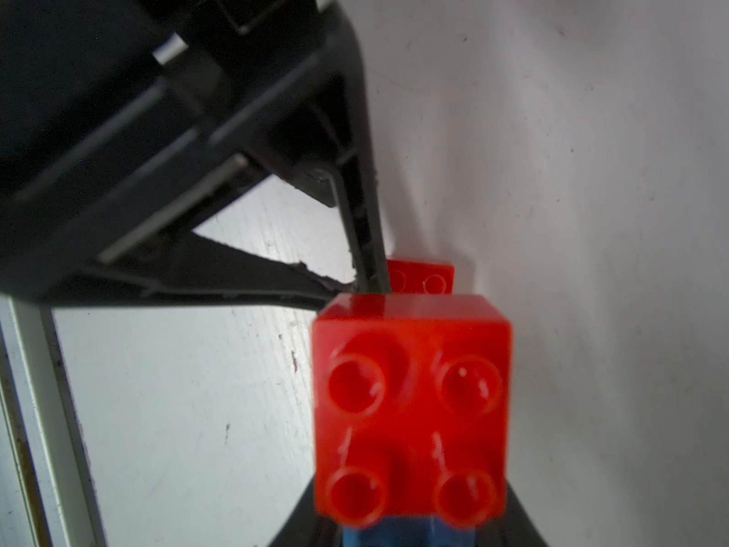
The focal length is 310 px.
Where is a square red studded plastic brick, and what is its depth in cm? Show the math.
Pixel: (412, 356)
Edges: (315, 410), (508, 411)
Apparent size = sqrt((508 - 315)^2 + (411 - 410)^2) = 193 px
Physical size ≈ 3.6 cm
Distance = focal length * physical size / apparent size = 310 * 3.6 / 193 = 5.8 cm
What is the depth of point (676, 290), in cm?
14.3
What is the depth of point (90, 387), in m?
0.159
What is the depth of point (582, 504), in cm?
14.3
